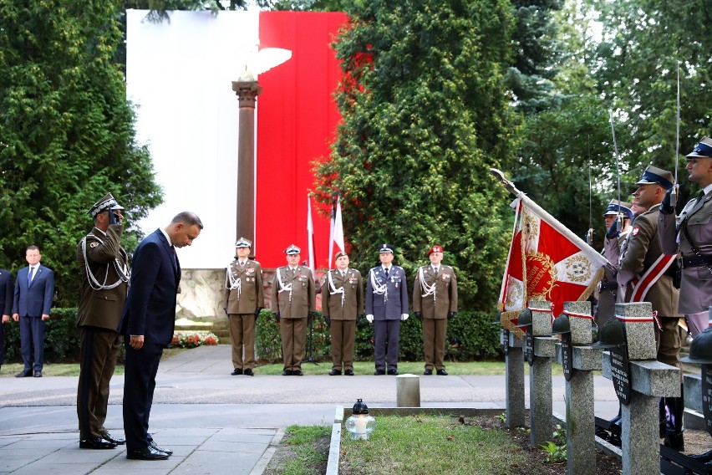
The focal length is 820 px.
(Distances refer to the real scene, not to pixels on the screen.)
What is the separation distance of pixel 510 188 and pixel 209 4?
1782 cm

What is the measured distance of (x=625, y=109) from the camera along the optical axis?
22.0 meters

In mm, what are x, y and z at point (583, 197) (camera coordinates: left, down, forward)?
(-6804, -1186, 24562)

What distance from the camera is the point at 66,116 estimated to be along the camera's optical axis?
17844 millimetres

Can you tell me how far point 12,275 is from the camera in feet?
54.5

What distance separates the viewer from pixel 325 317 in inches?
599

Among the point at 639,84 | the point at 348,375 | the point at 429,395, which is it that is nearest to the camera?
the point at 429,395

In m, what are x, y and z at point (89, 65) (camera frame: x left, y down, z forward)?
(5.99, -3.86, 18.50)

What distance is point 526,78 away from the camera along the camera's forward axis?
22.9 meters

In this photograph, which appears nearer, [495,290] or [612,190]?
[495,290]

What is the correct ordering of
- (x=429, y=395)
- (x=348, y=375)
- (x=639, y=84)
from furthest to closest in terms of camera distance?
(x=639, y=84)
(x=348, y=375)
(x=429, y=395)

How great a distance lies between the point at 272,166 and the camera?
23234 mm

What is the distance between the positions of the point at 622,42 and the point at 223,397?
63.4ft

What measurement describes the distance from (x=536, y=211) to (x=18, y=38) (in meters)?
14.3

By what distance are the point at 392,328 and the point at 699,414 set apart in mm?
7614

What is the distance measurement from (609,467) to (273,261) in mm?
17344

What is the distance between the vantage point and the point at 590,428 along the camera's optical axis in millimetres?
5484

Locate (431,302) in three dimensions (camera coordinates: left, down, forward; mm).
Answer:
(-1389, 1190, 15102)

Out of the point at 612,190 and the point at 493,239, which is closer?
the point at 493,239

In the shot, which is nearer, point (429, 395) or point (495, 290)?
point (429, 395)

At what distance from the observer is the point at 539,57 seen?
23.5m

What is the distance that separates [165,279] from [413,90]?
13.5 m

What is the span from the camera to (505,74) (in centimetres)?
2195
